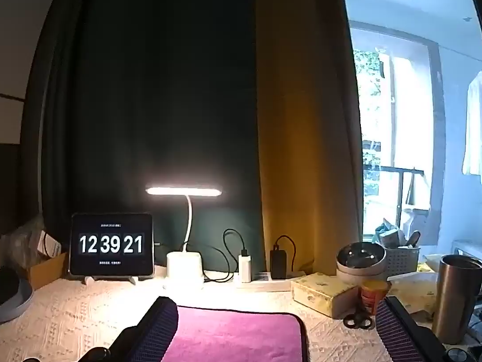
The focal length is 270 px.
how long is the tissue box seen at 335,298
14.8 centimetres
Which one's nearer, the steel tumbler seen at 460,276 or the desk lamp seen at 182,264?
the steel tumbler
